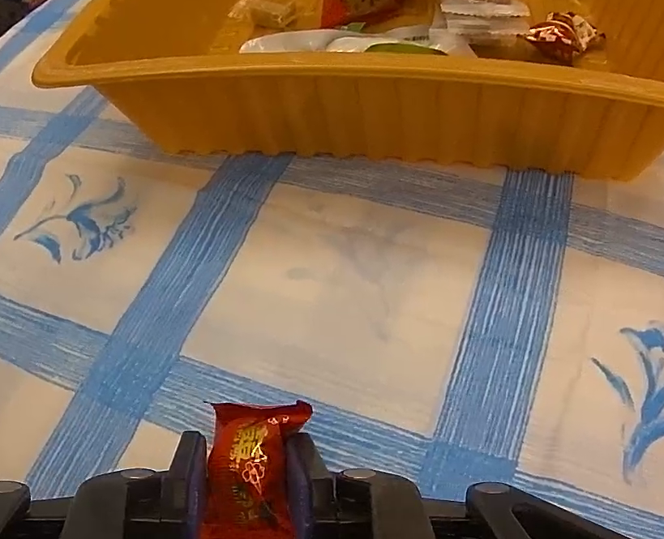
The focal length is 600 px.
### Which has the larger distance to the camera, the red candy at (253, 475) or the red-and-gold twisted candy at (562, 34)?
the red-and-gold twisted candy

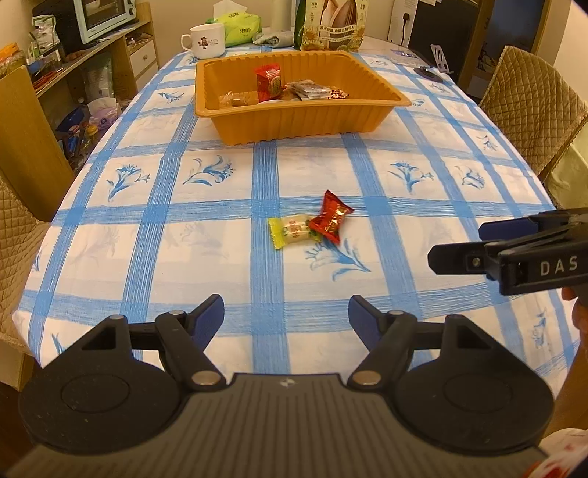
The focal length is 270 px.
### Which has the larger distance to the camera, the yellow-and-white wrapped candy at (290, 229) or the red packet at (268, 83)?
the red packet

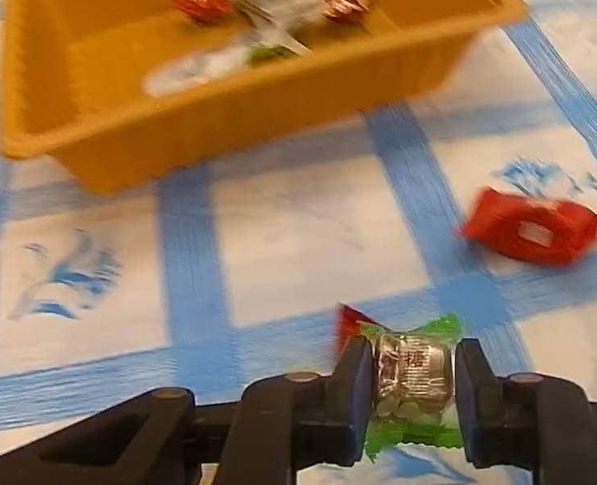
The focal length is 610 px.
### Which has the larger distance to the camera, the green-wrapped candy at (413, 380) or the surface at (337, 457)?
the green-wrapped candy at (413, 380)

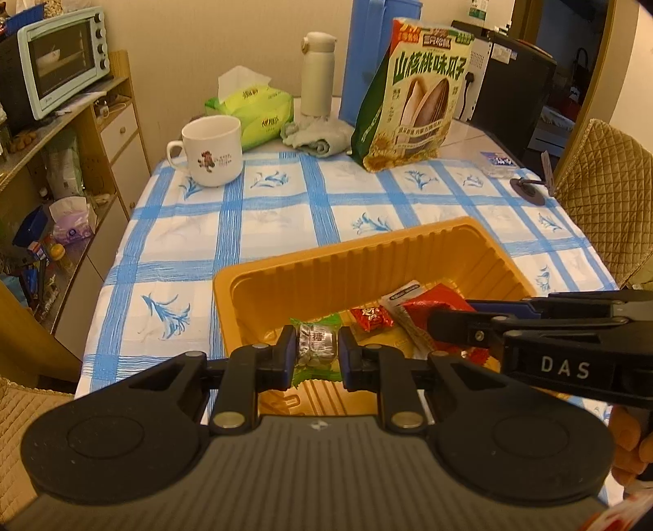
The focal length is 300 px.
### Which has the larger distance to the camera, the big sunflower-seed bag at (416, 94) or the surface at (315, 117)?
the surface at (315, 117)

